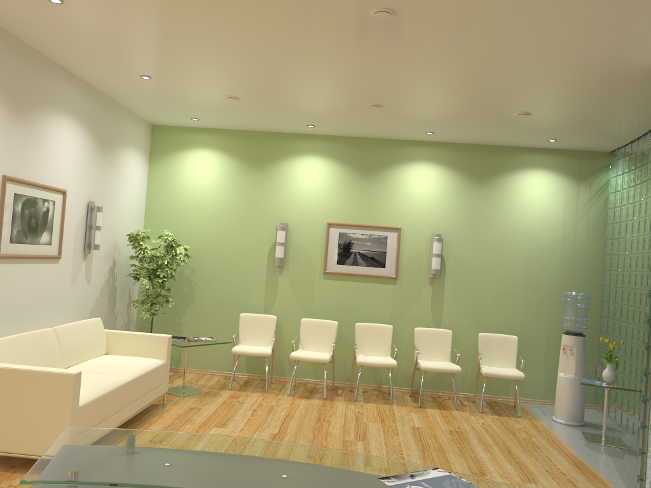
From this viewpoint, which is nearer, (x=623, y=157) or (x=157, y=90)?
(x=157, y=90)

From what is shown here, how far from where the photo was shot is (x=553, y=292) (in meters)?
7.38

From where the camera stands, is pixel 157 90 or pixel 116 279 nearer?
pixel 157 90

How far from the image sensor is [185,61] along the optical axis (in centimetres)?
504

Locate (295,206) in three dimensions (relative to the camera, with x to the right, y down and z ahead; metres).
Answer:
(-0.41, -0.51, 7.63)

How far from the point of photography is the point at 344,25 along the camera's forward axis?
13.2 feet

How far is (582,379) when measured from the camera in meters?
5.96

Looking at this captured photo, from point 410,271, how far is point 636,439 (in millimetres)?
3155

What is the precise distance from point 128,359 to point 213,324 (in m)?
2.02

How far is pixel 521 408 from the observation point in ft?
23.0

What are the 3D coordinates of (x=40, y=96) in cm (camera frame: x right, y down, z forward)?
(-260, -135, 513)

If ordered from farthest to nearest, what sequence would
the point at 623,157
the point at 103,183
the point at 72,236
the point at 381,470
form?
the point at 623,157 → the point at 103,183 → the point at 72,236 → the point at 381,470

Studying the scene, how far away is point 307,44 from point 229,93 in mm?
1749

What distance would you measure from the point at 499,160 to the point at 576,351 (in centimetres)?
261

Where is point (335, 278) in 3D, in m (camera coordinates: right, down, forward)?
(0.13, 0.47, 7.57)

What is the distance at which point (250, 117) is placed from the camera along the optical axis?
6.97 m

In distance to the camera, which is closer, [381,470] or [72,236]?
[381,470]

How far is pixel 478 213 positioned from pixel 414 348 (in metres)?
1.97

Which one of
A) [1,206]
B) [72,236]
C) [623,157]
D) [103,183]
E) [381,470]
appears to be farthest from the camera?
[623,157]

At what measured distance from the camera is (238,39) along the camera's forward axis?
4422mm

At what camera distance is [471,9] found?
3619 millimetres

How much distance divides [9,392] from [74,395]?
1.53 ft

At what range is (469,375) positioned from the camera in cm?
742
